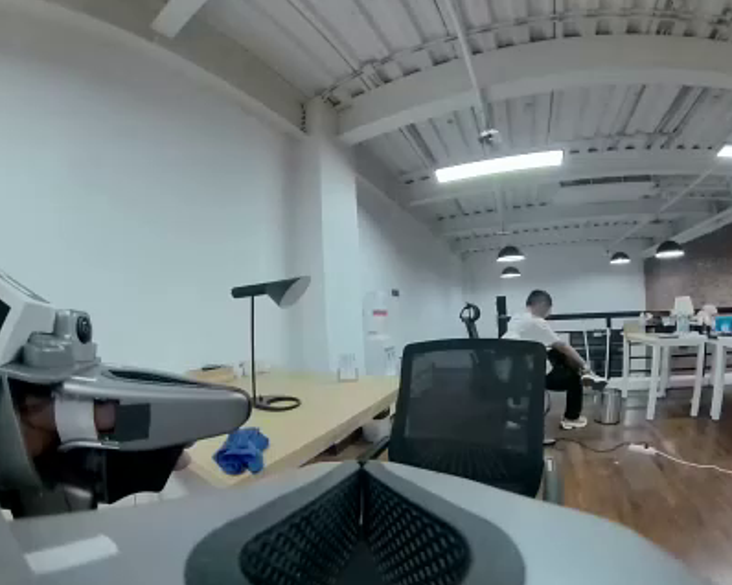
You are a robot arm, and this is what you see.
Q: Estimate the distance from the camera to the chair at [477, 400]. No need to be exact.
A: About 0.8 meters.
Q: Judging from the image, how far is the chair at [477, 400] from the cloth at [241, 451]? No need to be exact.
A: About 0.7 meters.
Q: What is the true 3D distance from the spot at pixel [274, 350] to the spot at pixel [287, 258]? No need to be exact.
A: About 0.7 meters.
